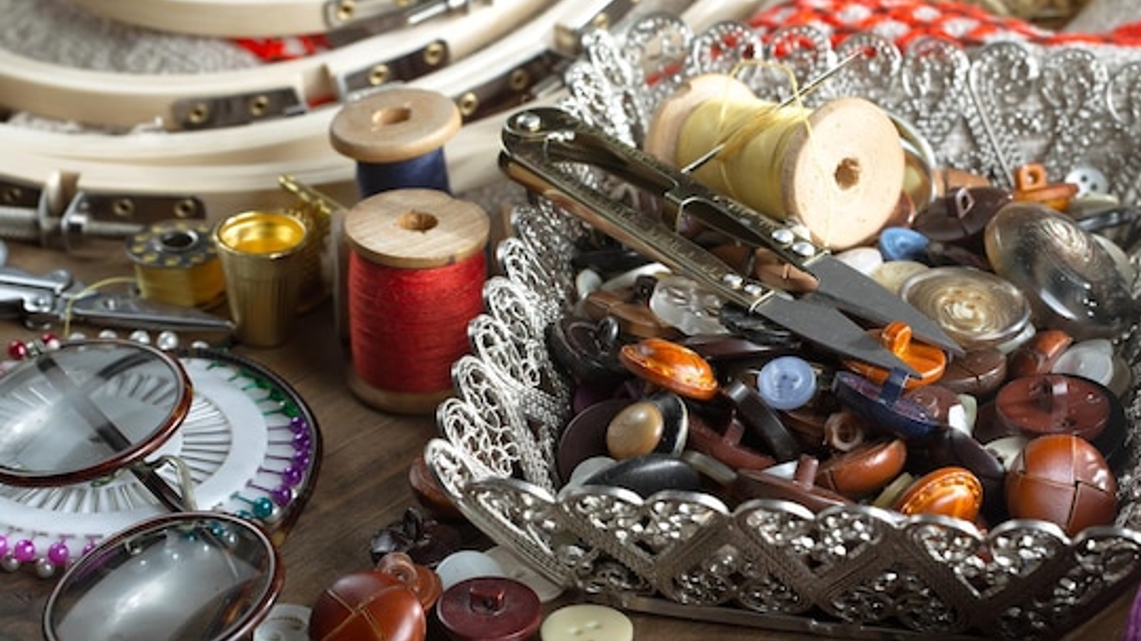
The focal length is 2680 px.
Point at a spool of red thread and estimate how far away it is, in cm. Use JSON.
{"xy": [412, 294], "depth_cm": 59.6}
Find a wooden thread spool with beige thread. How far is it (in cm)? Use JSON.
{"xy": [787, 157], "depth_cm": 60.2}
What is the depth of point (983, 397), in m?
0.574
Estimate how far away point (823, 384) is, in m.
0.564
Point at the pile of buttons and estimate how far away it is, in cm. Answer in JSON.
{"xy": [865, 416], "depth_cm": 55.3}
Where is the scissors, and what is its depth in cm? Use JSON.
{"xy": [720, 214], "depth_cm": 59.3}
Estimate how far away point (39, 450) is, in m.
0.564
